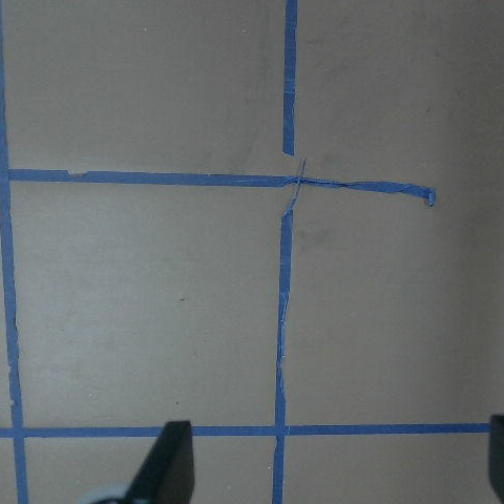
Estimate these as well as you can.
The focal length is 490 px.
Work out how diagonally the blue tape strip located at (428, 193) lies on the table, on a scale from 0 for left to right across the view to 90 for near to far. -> 3 deg
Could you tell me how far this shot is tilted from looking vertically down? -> 10 deg
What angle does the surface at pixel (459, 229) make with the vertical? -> 90 deg
